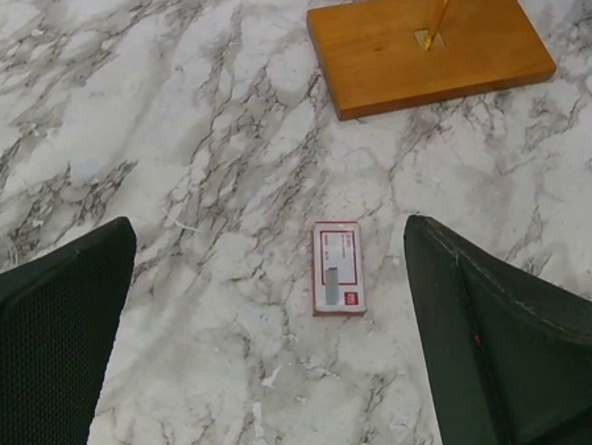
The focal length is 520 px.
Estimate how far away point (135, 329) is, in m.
0.378
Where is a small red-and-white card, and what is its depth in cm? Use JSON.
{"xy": [338, 275], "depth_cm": 38.7}
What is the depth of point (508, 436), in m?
0.082
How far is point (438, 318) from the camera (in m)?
0.118
